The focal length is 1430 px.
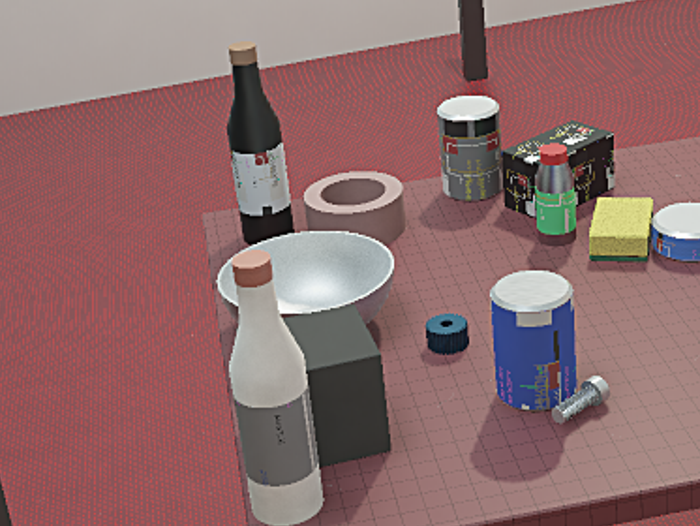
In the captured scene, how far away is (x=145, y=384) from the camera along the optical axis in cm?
271.7

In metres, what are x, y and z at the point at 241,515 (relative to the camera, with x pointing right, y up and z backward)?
(-0.174, -0.405, -2.320)

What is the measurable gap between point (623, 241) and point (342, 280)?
0.303 meters

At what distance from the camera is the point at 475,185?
168.6cm

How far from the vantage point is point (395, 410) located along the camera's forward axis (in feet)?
4.320

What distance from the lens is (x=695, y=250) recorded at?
1.497m

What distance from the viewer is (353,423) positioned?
4.059 ft

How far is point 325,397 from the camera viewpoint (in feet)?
4.000

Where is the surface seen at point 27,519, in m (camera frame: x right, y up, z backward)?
(-0.525, -0.417, -2.377)

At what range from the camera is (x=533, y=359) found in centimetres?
125.9

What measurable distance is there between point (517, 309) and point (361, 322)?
0.138 m

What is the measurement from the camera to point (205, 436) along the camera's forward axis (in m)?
2.536

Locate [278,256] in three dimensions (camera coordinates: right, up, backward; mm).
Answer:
(-75, 7, -1518)

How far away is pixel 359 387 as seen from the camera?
1223mm
